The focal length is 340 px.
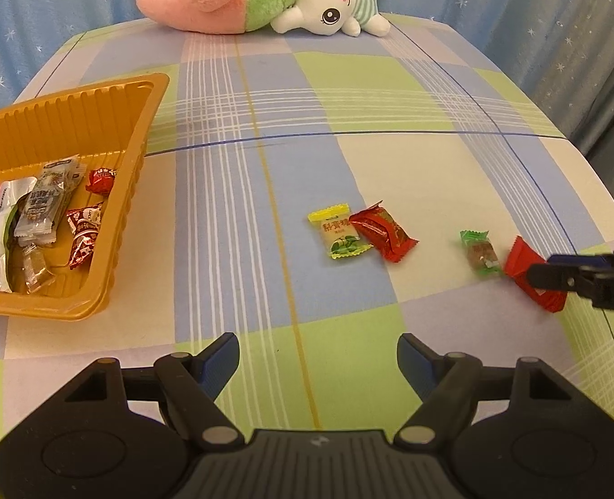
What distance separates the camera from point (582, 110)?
2.842 feet

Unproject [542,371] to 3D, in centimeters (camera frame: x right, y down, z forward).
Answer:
(6.6, 3.4, 7.3)

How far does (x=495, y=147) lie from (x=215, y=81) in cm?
33.5

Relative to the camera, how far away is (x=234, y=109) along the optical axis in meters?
0.317

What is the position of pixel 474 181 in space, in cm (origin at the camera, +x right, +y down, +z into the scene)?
(16.5, -6.9, 30.0)

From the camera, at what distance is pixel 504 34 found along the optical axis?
0.681 m

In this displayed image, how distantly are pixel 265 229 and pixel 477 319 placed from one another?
6.70 inches

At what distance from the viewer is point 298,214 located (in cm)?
25.6

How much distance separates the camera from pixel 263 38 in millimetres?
421

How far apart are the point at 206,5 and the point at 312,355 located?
0.434 meters

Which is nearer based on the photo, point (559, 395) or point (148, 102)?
point (559, 395)

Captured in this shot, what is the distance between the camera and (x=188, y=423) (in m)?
0.062

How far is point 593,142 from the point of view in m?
0.926

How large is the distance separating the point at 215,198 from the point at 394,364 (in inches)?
7.04

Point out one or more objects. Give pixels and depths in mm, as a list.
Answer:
- white bunny (336, 3): 390 mm
- green candy (478, 252): 237 mm
- yellow-green candy (338, 236): 234 mm
- red candy (383, 235): 235 mm
- orange tray (139, 151): 189 mm
- larger red packet (520, 262): 229 mm

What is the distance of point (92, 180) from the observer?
0.751 feet

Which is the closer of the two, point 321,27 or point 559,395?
point 559,395

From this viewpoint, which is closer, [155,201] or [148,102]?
[148,102]
